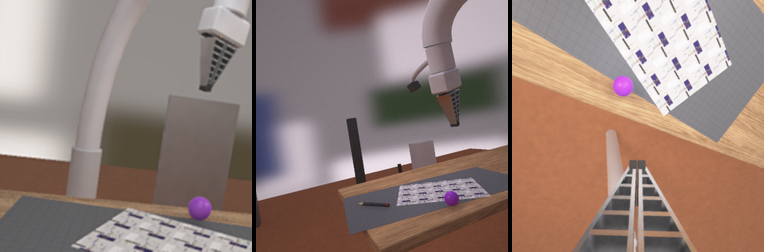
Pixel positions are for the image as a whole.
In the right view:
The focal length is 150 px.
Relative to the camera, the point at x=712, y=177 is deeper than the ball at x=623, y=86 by 1.53m.
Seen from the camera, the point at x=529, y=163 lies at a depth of 1.32m.
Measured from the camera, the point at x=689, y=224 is 2.05m away.
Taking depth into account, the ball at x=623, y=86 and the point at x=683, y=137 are 0.23m apart.
